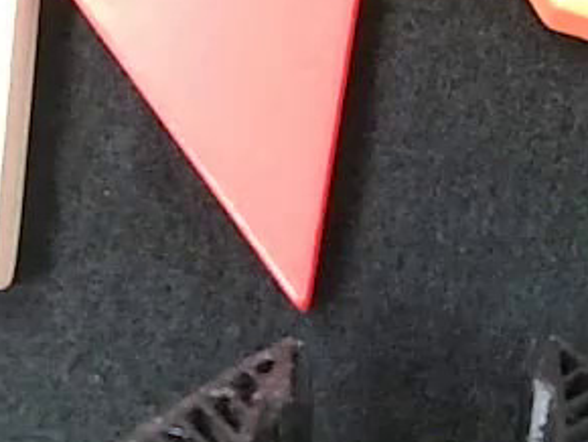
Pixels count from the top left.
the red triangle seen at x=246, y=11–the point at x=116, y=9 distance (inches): 0.8
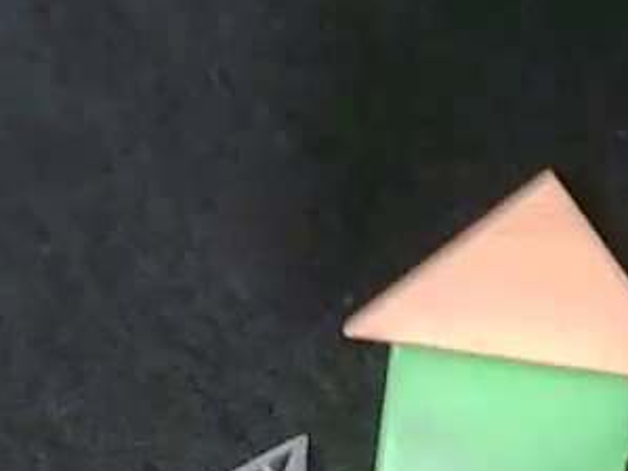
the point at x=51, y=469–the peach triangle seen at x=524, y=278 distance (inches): 3.0
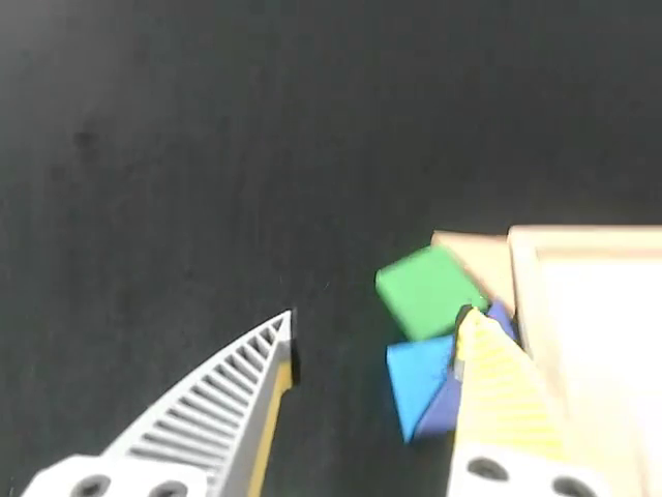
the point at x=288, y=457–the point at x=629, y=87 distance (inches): 10.5
